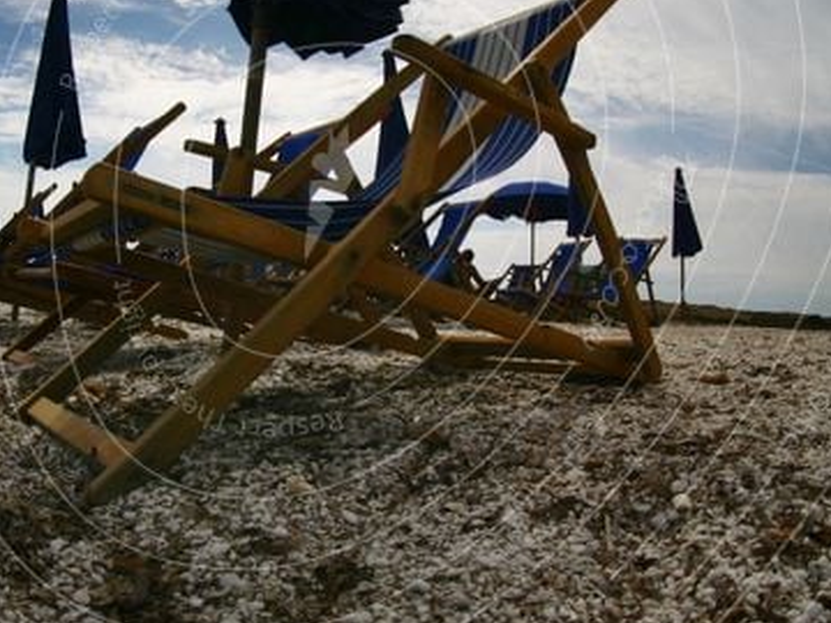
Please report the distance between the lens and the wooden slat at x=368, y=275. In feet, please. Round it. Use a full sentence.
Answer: From the viewpoint of this photo, the wooden slat at x=368, y=275 is 5 ft away.
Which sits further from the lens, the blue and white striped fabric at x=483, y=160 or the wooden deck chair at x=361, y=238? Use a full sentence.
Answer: Ranking the wooden deck chair at x=361, y=238 and the blue and white striped fabric at x=483, y=160 by depth, the farther comes out as the blue and white striped fabric.
